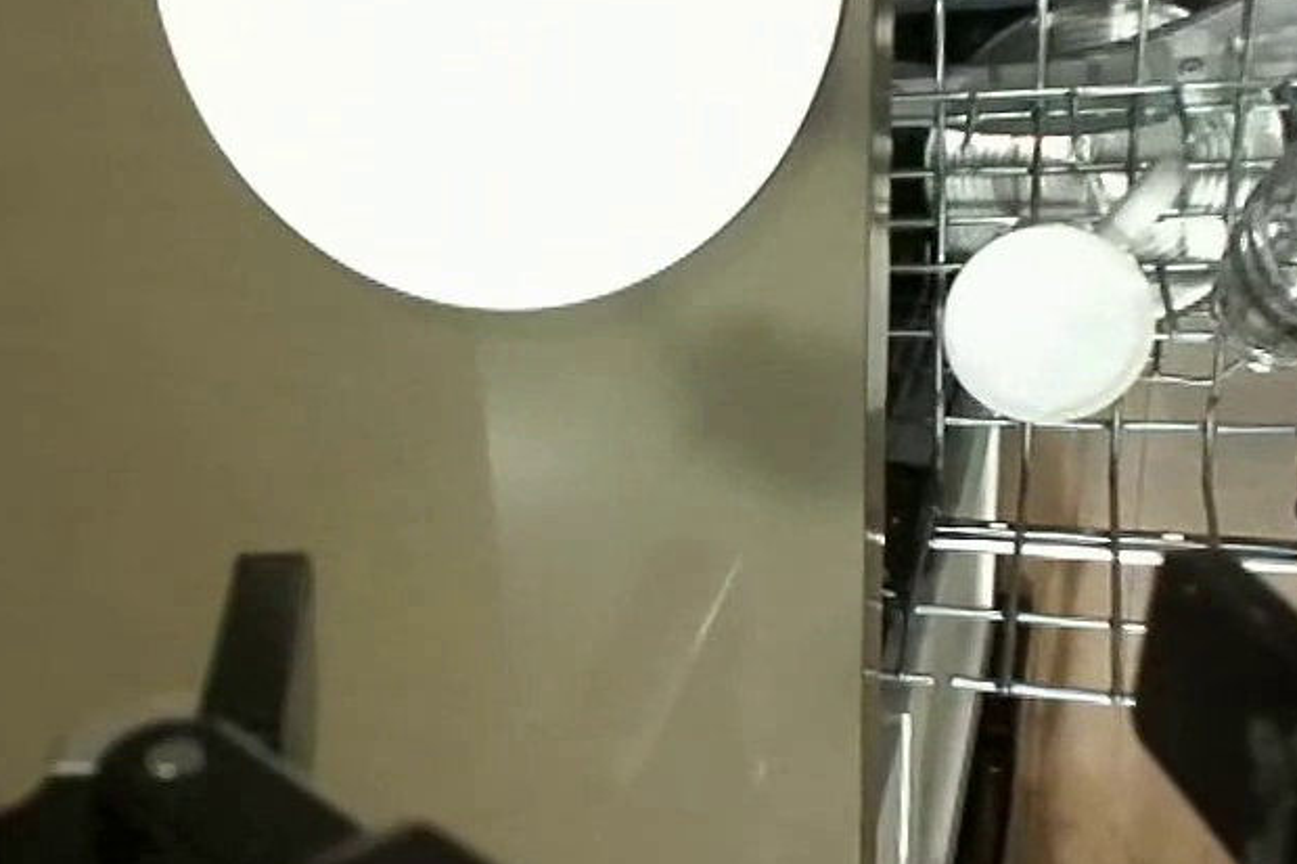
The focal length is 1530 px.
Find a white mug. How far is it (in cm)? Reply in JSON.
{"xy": [1047, 325], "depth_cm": 62.1}
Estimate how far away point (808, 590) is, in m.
0.47
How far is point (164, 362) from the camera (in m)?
0.52
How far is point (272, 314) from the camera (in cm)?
50.0
